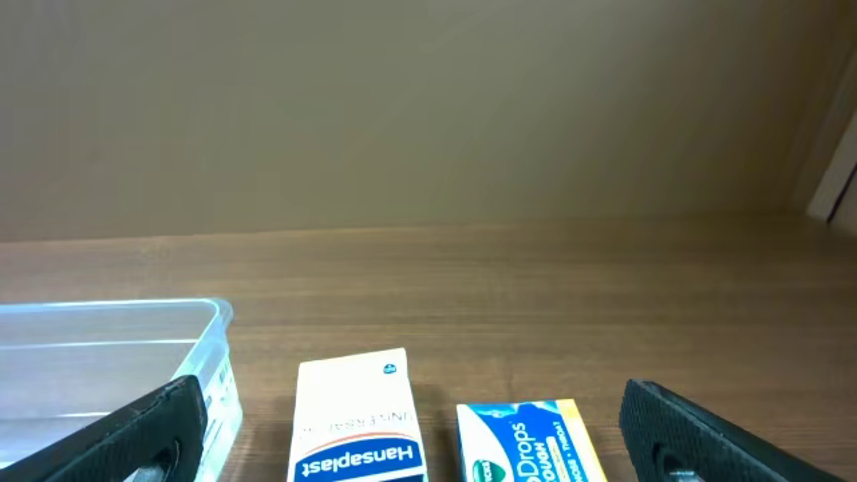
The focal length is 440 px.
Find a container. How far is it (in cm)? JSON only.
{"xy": [94, 352], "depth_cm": 31.5}
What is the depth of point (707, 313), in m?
0.427
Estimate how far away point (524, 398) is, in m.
0.338
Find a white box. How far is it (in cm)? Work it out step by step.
Location: (355, 435)
Opposite edges: (295, 415), (415, 415)
Size in pixels = 415 - 295 = 120 px
True size: about 7.9 cm
Depth = focal length * true size / size in pixels = 440 * 7.9 / 120 = 29.0 cm
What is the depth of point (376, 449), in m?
0.256
